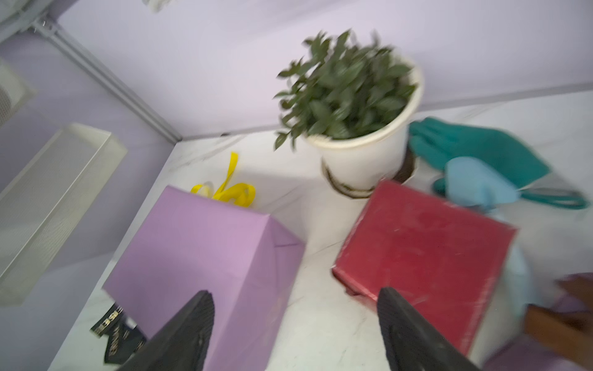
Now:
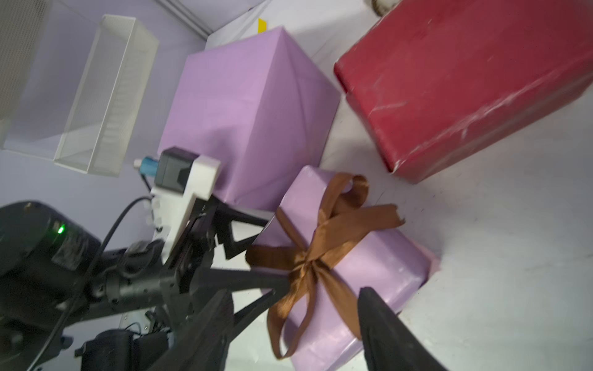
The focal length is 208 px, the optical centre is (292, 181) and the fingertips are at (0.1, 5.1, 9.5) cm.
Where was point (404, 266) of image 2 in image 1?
out of view
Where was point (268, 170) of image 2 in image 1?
[243, 338]
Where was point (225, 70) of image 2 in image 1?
[210, 228]
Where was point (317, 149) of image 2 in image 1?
[285, 299]
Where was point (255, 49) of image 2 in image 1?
[241, 223]
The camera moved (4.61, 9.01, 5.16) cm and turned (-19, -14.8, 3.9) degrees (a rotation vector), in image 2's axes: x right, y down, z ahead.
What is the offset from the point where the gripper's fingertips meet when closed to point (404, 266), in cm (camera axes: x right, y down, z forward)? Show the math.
In image 1: out of view, so can't triangulate
Estimated depth ≈ 14.9 cm
Right of the camera ≈ 8.0 cm
Down from the camera ≈ 5.7 cm
Offset = (right, down, depth) - fingertips = (8.0, 5.7, 14.9) - (0.1, 5.1, 9.5) = (7.9, 0.6, 5.4) cm
Between the fingers? no
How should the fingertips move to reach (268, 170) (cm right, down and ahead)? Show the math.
In image 1: (243, 338)
Lens distortion: small, but non-square pixels can throw off triangulation
Estimated depth ≈ 22.4 cm
Right of the camera ≈ -2.6 cm
Down from the camera ≈ -1.0 cm
Offset = (right, down, depth) - fingertips = (-2.6, -1.0, 22.4) - (0.1, 5.1, 9.5) = (-2.7, -6.1, 12.9) cm
Between the fingers? no
